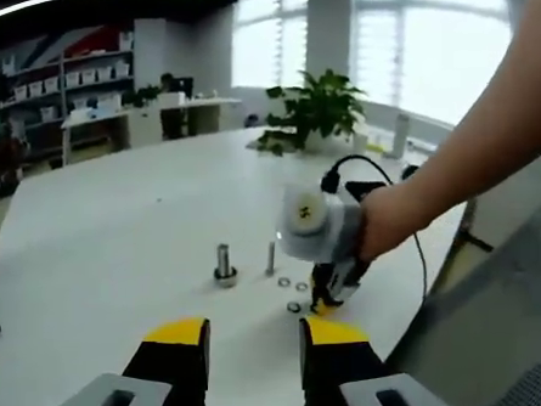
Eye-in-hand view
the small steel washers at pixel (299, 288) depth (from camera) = 15.1 inches
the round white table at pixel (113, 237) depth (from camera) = 18.0 inches
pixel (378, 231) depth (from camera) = 9.1 inches
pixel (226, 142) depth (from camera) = 45.8 inches
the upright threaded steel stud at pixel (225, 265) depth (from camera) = 14.4 inches
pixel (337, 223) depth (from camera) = 8.7 inches
